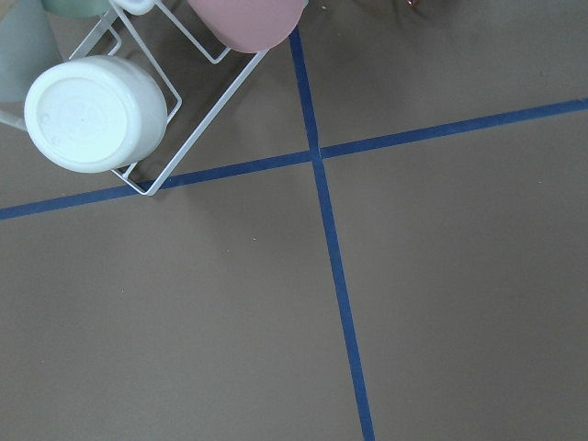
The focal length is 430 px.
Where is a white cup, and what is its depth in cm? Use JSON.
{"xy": [96, 110], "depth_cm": 22.5}
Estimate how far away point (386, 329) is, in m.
0.38
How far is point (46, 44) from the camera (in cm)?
29.1
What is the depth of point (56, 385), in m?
0.39
